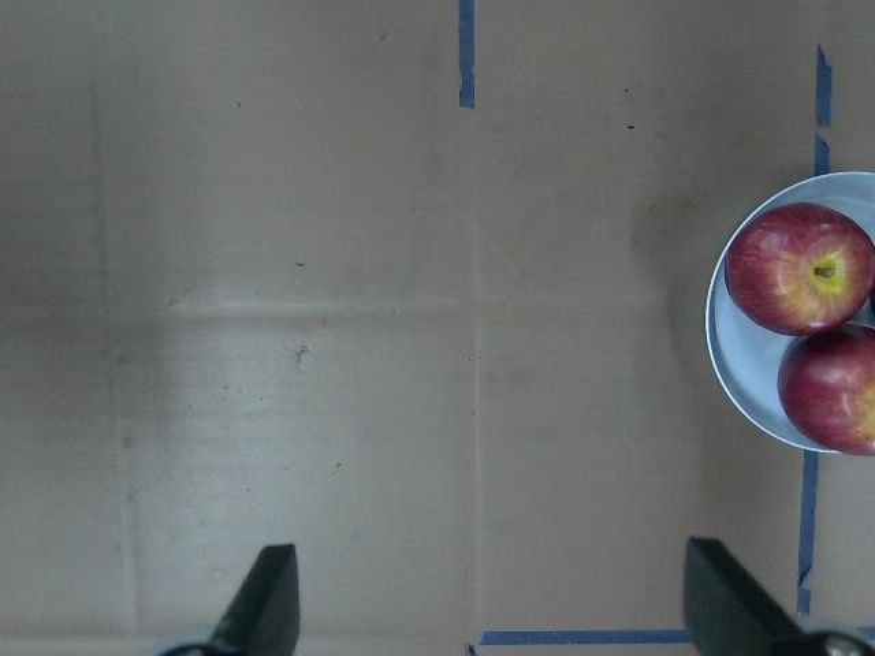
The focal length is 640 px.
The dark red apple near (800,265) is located 292 millimeters from the end effector's fingertips.
